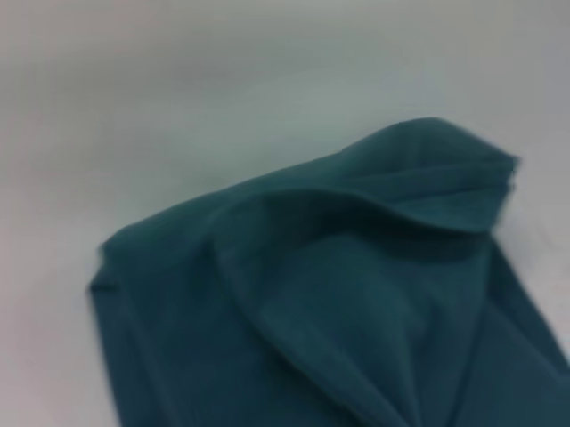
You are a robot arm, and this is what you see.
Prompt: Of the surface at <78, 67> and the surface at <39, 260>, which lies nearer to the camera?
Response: surface at <39, 260>

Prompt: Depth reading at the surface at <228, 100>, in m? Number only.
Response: 0.336

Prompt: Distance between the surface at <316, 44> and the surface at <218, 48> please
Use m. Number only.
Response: 0.074

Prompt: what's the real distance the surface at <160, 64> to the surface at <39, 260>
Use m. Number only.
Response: 0.138

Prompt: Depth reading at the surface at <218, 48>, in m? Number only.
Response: 0.353

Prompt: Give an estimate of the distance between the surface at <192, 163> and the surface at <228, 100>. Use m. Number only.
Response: 0.053

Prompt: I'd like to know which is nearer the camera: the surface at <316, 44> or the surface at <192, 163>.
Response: surface at <192, 163>

